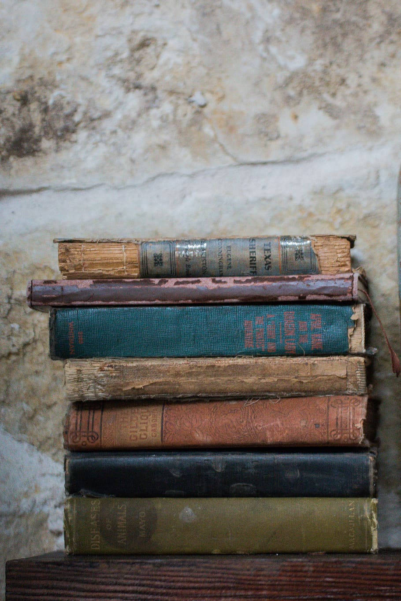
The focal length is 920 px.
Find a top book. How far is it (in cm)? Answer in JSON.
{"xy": [203, 256], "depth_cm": 59.5}
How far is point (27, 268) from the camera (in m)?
0.686
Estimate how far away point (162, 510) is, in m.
0.569
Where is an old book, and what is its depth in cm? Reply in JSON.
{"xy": [197, 289], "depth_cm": 58.0}
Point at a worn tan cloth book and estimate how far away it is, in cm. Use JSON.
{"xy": [216, 377], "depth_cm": 57.2}
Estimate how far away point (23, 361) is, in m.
0.677
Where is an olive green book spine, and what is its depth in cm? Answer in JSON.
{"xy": [220, 525], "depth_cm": 56.4}
